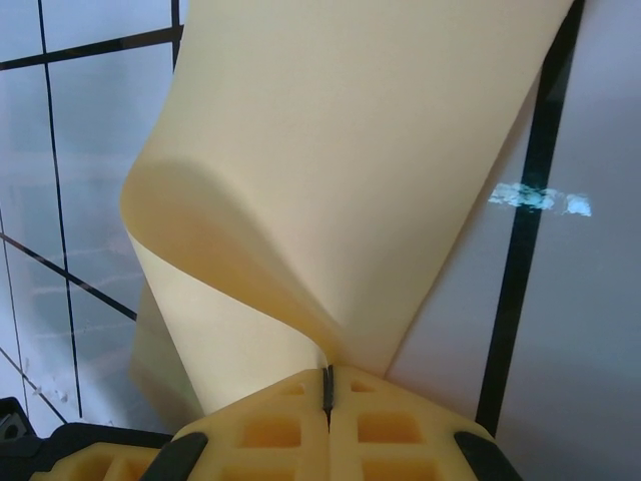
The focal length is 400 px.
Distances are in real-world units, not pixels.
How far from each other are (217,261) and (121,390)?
0.114 metres

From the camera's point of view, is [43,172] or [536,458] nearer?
[536,458]

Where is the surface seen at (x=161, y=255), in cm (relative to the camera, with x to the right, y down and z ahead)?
(-4.6, 0.3, 11.5)

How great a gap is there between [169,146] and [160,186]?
0.47 inches

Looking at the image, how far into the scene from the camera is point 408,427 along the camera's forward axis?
0.070 metres

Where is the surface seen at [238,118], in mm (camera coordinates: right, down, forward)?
(-20, -31, 96)

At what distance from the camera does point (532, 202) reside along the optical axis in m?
0.064

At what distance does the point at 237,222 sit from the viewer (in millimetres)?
100

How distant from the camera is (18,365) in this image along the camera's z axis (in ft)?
0.929

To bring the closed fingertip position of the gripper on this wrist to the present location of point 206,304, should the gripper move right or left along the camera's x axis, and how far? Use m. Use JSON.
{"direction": "left", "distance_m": 0.033}

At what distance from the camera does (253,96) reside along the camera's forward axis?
0.092 metres

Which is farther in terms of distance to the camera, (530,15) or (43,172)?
(43,172)

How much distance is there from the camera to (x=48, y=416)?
10.11 inches

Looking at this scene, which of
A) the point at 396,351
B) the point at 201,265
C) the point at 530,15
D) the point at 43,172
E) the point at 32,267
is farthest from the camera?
the point at 32,267

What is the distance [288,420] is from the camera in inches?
2.77

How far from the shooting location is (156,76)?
12.3 cm

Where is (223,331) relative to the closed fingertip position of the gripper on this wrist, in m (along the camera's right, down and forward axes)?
(-0.028, -0.011, 0.015)

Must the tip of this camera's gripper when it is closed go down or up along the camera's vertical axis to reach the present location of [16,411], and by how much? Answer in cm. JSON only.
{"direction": "down", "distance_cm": 2.7}

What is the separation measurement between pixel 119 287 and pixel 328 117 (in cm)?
12.4

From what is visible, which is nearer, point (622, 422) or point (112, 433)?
point (622, 422)

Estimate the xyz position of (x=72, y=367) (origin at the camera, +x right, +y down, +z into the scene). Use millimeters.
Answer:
(-135, 67, 213)

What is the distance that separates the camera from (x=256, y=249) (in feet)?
0.321

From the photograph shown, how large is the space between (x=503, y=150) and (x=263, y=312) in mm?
65

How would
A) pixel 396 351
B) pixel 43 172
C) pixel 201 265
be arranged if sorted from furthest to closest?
1. pixel 43 172
2. pixel 201 265
3. pixel 396 351

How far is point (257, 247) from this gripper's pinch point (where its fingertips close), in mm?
38

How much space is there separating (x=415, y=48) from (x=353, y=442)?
0.218 feet
